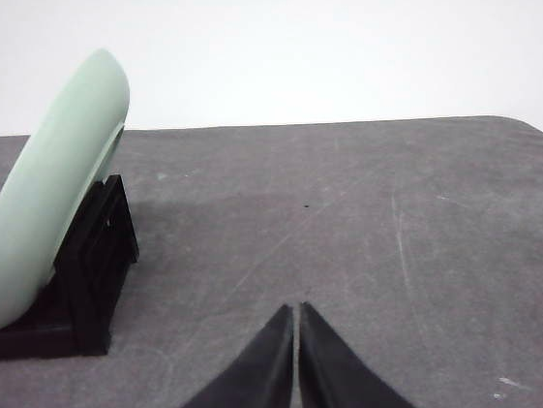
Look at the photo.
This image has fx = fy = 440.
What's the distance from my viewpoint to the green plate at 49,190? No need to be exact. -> 224 mm
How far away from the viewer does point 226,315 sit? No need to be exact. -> 320 mm
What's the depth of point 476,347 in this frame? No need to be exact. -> 280 mm
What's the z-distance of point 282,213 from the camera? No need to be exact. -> 452 mm
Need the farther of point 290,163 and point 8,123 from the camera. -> point 8,123
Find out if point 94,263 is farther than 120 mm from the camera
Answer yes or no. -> yes
